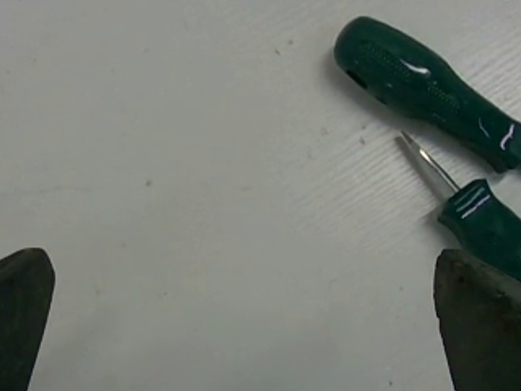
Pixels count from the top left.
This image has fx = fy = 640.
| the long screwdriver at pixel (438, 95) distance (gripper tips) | 15.3 cm |
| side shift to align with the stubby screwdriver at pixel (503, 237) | Right: 10.4 cm |
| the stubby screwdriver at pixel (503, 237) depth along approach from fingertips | 6.9 cm |
